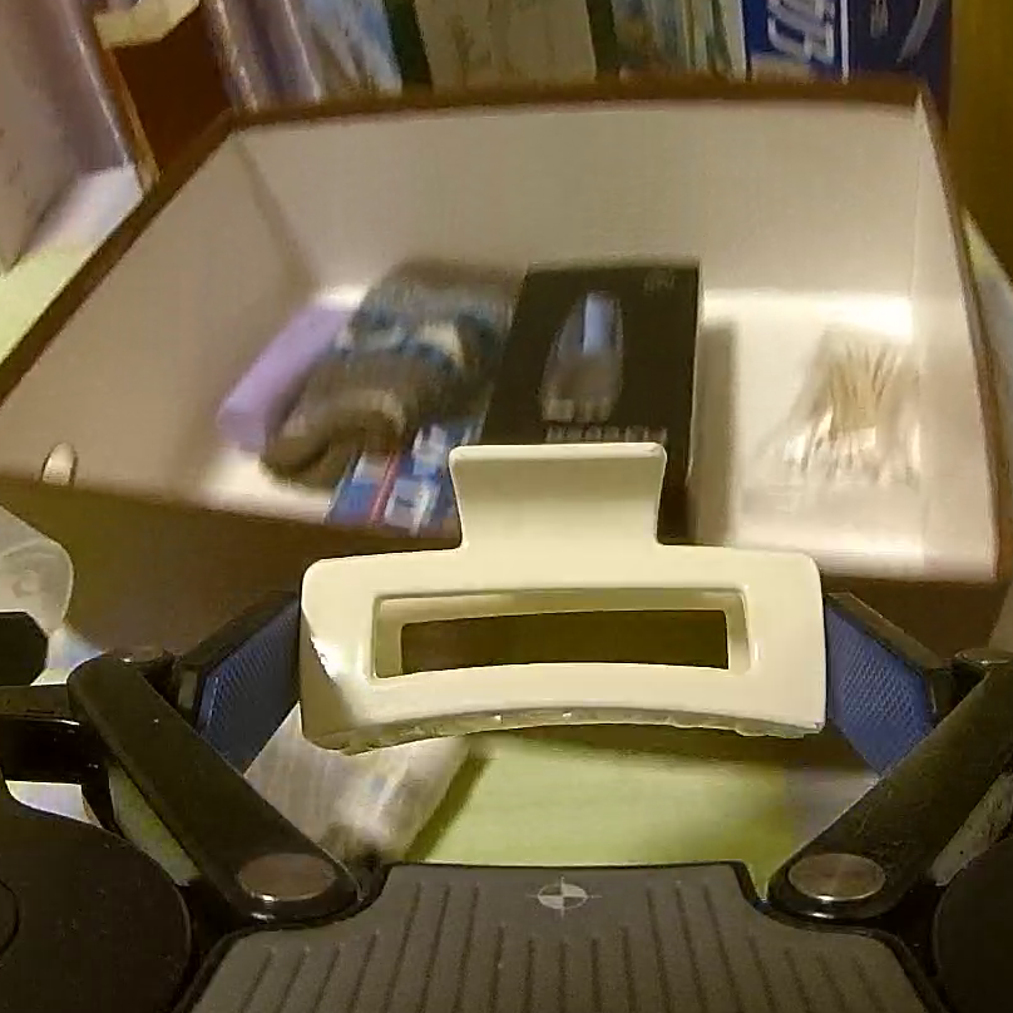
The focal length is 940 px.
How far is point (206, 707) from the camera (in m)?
0.097
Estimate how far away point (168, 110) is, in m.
0.545
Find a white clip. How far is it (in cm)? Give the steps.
Location: (559, 558)
Edge pixels: (302, 601), (819, 584)
Size in pixels = √((819 − 302)² + (601 − 584)²) = 517 px
Actual size ≈ 7.7 cm
Depth = focal length × actual size ÷ size in pixels = 940 × 7.7 ÷ 517 = 14.0 cm
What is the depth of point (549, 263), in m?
0.463
